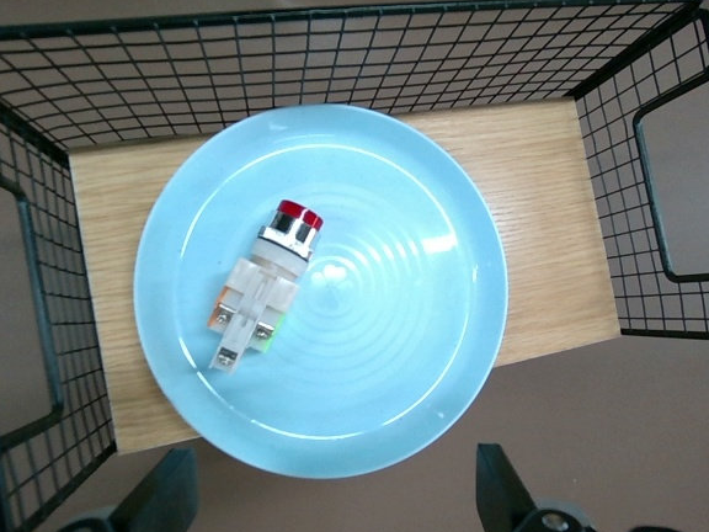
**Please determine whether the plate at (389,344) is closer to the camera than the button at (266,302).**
no

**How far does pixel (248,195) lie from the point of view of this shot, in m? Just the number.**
0.25

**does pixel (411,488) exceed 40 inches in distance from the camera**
no

